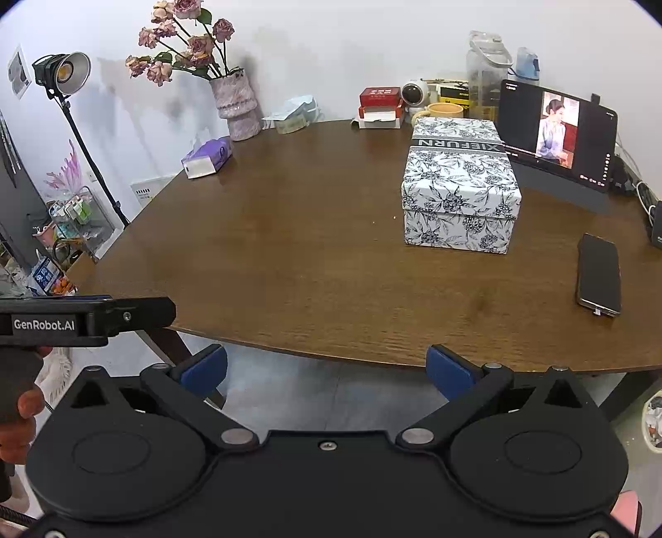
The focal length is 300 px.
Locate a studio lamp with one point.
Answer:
(62,73)

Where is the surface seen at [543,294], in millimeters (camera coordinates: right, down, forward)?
(287, 30, 333)

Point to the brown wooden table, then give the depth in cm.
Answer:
(290, 248), 49.0 cm

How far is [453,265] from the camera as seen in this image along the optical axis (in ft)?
1.308

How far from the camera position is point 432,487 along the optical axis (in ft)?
0.132

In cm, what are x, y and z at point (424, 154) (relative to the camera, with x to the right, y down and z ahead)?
(14.7, -17.5, 42.1)

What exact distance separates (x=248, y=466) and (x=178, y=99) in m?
1.295

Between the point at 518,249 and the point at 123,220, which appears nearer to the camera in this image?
the point at 518,249

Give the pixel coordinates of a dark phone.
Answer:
(599, 275)

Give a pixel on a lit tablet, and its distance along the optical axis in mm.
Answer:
(557, 135), 470 mm

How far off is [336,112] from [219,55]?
0.424 m

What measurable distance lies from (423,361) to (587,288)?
258mm

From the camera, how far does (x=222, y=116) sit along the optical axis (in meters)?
0.867

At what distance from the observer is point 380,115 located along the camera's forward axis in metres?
0.753

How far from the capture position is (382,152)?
67.0 centimetres

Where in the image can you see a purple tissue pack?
(206, 156)

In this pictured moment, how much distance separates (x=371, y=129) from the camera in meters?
0.781

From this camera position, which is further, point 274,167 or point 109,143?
point 109,143

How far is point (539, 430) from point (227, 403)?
1.224m

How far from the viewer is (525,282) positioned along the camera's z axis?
35.3cm

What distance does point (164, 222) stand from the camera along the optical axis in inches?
25.77

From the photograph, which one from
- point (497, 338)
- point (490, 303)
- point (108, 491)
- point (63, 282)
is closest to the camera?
point (108, 491)
